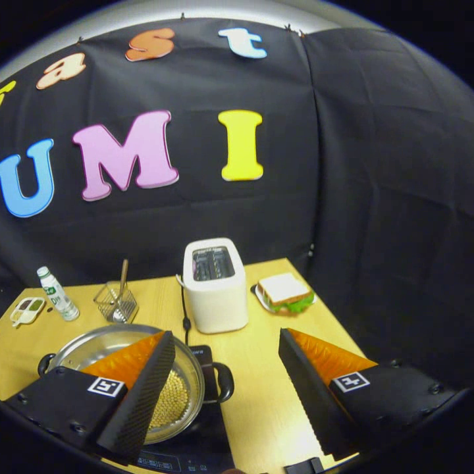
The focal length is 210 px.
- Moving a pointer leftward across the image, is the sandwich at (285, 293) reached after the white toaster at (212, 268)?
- No.
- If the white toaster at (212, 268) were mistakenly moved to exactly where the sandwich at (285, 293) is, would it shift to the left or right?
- Right.
